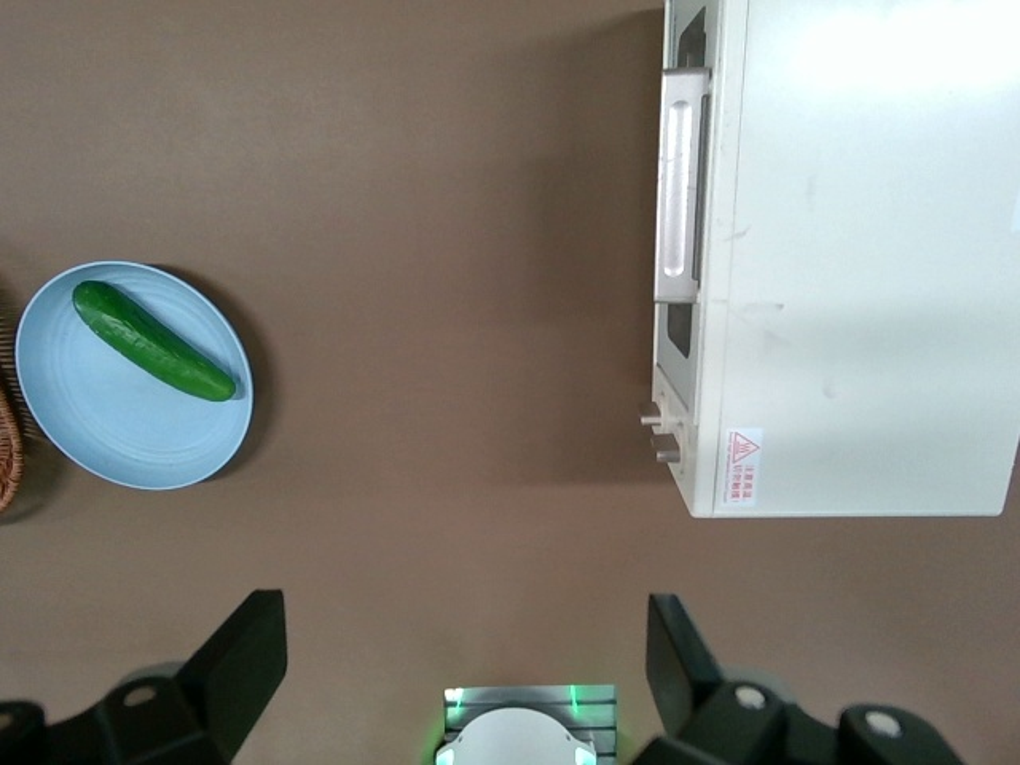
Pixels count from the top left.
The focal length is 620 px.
A person stands across from the camera looking straight at it. To that person, is the small boxy cream-white toaster oven at (859, 257) on the right or left side of the silver bar handle at (682, 198)?
left

To widen the gap between the silver bar handle at (682, 198) and the small boxy cream-white toaster oven at (859, 257) by moving only the small boxy cream-white toaster oven at (859, 257), should it be shoved left or right in the image?
right

If this image were projected onto a see-through screen, is the pale blue round plate at (94, 431) on the left or right for viewers on the projector's side?
left

Turning the photo upside down by flipping it top to bottom, on which side would the pale blue round plate at (94, 431) appear, left or right?
left

